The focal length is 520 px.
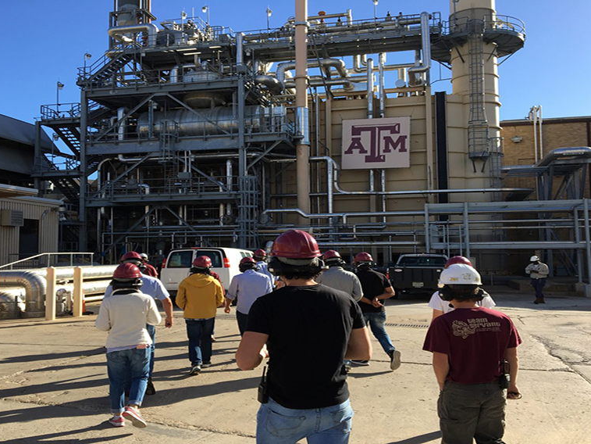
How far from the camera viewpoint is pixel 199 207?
28121 millimetres

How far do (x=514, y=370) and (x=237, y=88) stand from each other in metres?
24.4

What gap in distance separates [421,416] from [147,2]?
107ft

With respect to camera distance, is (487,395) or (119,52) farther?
(119,52)

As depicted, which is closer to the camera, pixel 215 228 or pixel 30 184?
pixel 215 228

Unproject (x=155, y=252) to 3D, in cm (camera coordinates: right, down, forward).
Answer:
(-753, 166, 2776)

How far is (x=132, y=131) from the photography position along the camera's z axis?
30267 mm

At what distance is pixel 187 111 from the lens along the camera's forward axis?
27393 millimetres

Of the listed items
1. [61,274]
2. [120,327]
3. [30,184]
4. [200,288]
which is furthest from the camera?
[30,184]

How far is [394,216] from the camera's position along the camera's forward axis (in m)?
28.5

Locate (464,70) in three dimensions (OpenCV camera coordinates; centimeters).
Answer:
(919, -826, 2900)

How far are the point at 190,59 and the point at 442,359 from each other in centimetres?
3030

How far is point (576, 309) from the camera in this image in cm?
1505

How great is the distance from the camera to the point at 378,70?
30.0 m

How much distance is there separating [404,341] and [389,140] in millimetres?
20013

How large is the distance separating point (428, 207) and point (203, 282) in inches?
616

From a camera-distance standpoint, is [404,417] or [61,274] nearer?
[404,417]

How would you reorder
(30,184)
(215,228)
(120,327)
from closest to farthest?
(120,327), (215,228), (30,184)

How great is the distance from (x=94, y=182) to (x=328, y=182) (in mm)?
16861

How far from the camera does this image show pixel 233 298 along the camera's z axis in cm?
780

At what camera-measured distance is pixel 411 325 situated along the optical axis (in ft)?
39.1

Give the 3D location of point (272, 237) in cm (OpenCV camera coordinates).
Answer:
(-121, 78, 2664)

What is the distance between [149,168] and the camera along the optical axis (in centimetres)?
2945
